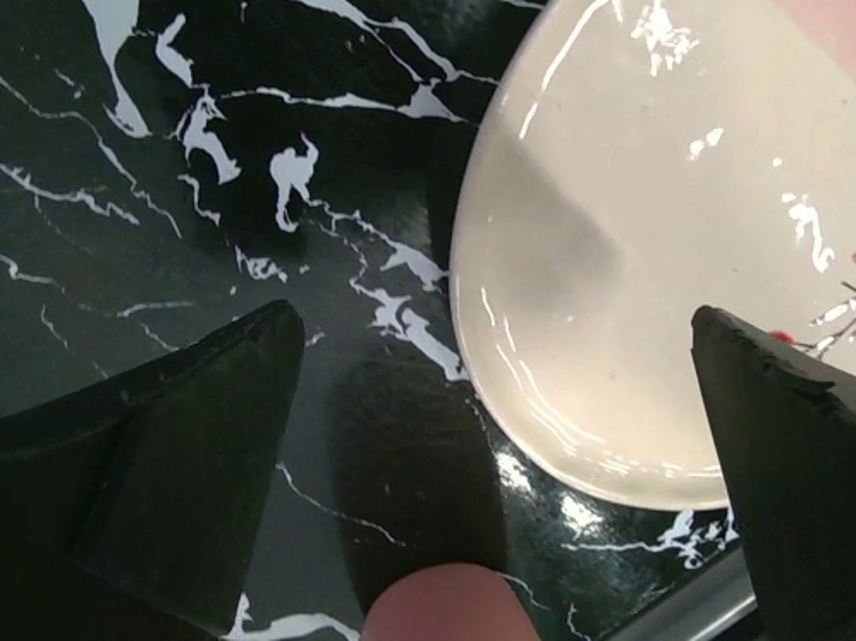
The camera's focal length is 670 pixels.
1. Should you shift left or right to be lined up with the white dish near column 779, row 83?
Right.
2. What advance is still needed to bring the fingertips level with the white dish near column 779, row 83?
0.059 meters.
